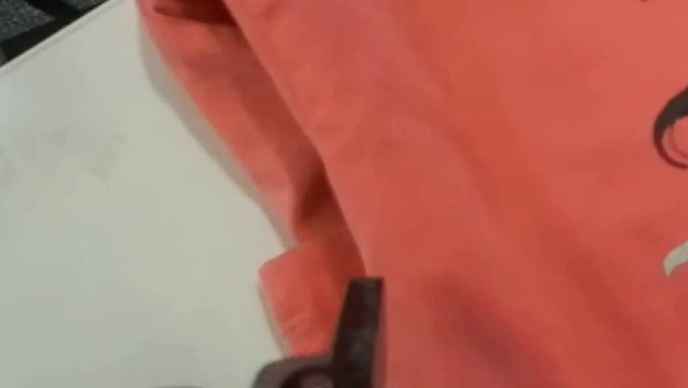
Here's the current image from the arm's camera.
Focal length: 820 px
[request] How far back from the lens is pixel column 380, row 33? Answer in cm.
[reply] 19.6
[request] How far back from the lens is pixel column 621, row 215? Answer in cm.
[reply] 17.8
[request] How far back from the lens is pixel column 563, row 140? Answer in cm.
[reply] 18.5
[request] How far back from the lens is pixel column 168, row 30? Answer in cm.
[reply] 21.4
